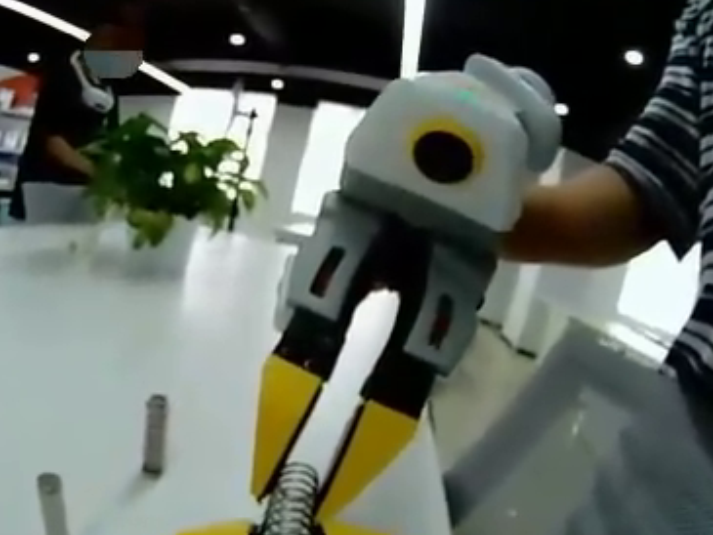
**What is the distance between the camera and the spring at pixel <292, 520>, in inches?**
4.2 inches.

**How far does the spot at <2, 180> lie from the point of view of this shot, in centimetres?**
About 315.6 centimetres.

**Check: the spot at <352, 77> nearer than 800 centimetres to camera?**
yes

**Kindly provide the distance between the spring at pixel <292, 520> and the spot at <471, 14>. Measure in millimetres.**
It's about 3681 millimetres.

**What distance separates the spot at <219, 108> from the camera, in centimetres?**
The camera is 469.3 centimetres from the spot at <219, 108>.

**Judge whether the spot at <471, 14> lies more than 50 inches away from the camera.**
yes

